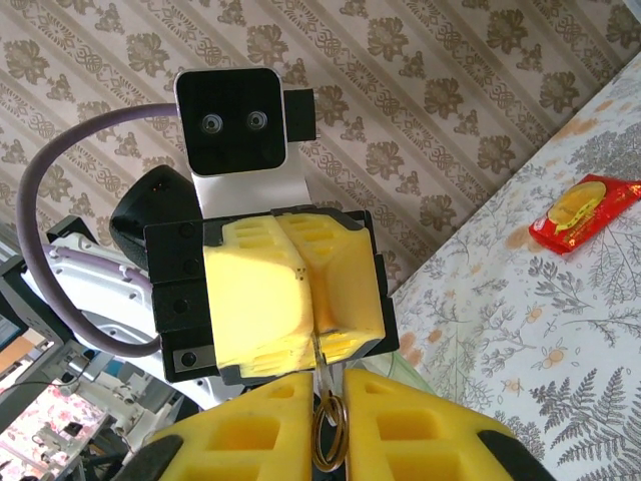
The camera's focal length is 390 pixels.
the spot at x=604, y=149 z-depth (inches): 18.6
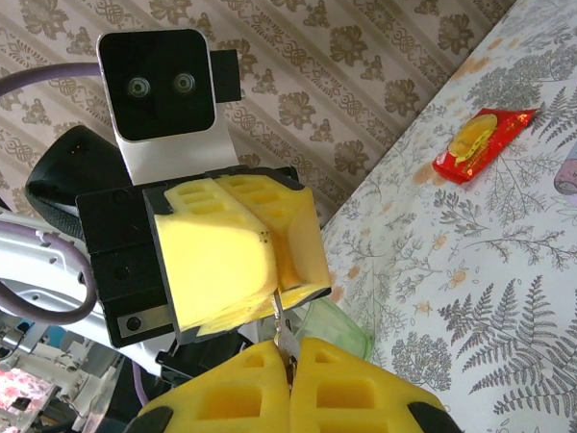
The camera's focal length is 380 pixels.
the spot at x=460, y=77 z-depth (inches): 23.2
